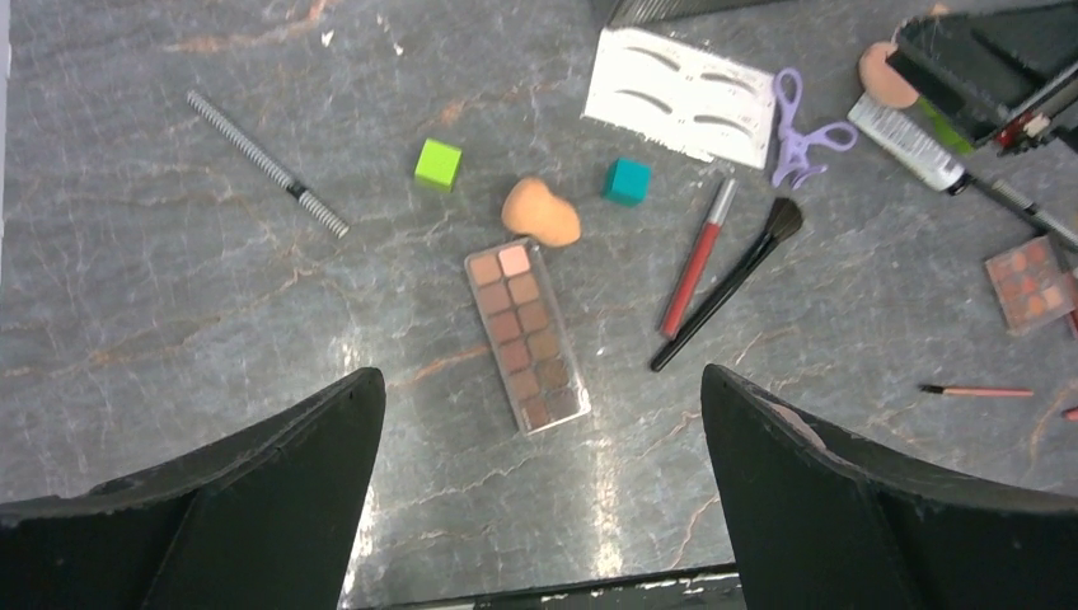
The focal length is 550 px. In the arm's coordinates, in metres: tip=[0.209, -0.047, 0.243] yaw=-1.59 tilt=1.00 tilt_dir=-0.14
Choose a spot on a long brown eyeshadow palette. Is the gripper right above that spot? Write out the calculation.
Long brown eyeshadow palette: pixel (506, 270)
Where the gripper would land: (478, 369)
Offset right in the image: about 0.018 m
Offset up in the image: about 0.069 m
Image right, in the arm's axes = (cos(yaw), sin(yaw)) = (cos(-1.59), sin(-1.59)) = (-0.019, -1.000)
Image up, in the arm's axes = (-sin(yaw), cos(yaw)) = (1.000, -0.019)
Move = offset right * image right + offset up * image up = 0.018 * (-0.019, -1.000) + 0.069 * (1.000, -0.019) = (0.069, -0.019) m
New position = tip + move = (0.209, -0.047) + (0.069, -0.019) = (0.278, -0.066) m
Length of the move = sqrt(0.069^2 + (-0.019)^2) = 0.072 m
Lined up (within 0.02 m)? 0.072 >= 0.02, so no
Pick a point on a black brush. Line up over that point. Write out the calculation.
Black brush: pixel (783, 219)
Where the gripper would land: (478, 369)
Offset right in the image: about 0.234 m
Offset up in the image: about 0.116 m
Image right, in the arm's axes = (cos(yaw), sin(yaw)) = (cos(-1.59), sin(-1.59)) = (-0.019, -1.000)
Image up, in the arm's axes = (-sin(yaw), cos(yaw)) = (1.000, -0.019)
Move = offset right * image right + offset up * image up = 0.234 * (-0.019, -1.000) + 0.116 * (1.000, -0.019) = (0.112, -0.236) m
New position = tip + move = (0.209, -0.047) + (0.112, -0.236) = (0.321, -0.283) m
Length of the move = sqrt(0.112^2 + (-0.236)^2) = 0.261 m
Lined up already (within 0.02 m)? 0.261 >= 0.02, so no
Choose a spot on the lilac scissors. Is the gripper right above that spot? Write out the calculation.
Lilac scissors: pixel (795, 165)
Where the gripper would land: (478, 369)
Offset right in the image: about 0.233 m
Offset up in the image: about 0.152 m
Image right, in the arm's axes = (cos(yaw), sin(yaw)) = (cos(-1.59), sin(-1.59)) = (-0.019, -1.000)
Image up, in the arm's axes = (-sin(yaw), cos(yaw)) = (1.000, -0.019)
Move = offset right * image right + offset up * image up = 0.233 * (-0.019, -1.000) + 0.152 * (1.000, -0.019) = (0.148, -0.236) m
New position = tip + move = (0.209, -0.047) + (0.148, -0.236) = (0.357, -0.283) m
Length of the move = sqrt(0.148^2 + (-0.236)^2) = 0.279 m
Lined up (within 0.02 m)? 0.279 >= 0.02, so no
